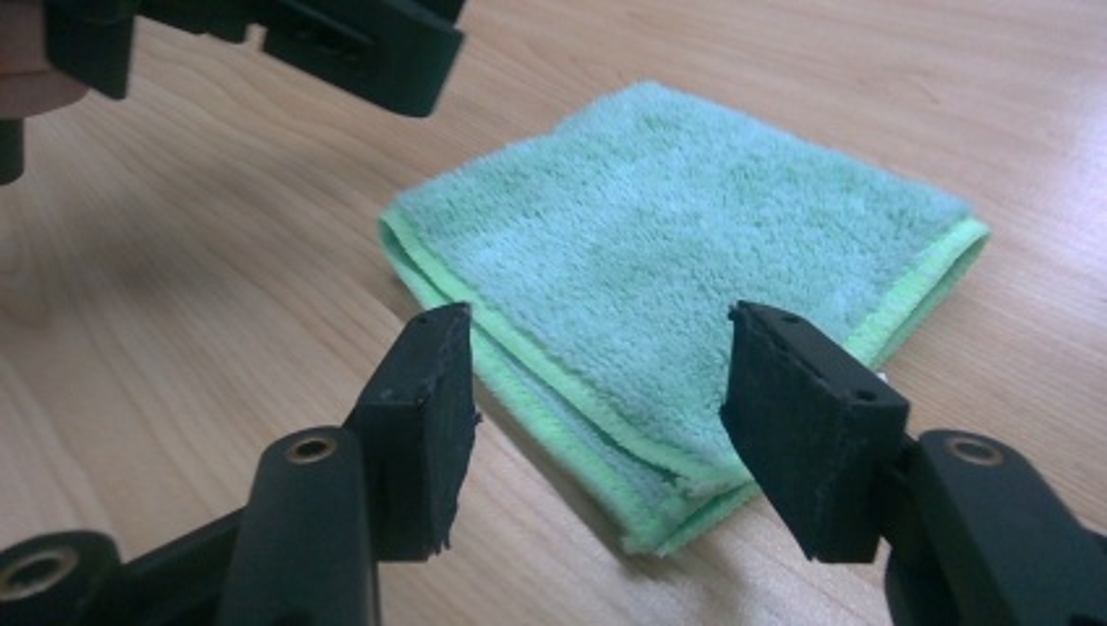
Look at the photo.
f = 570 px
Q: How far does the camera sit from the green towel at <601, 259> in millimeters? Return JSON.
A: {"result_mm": 157}
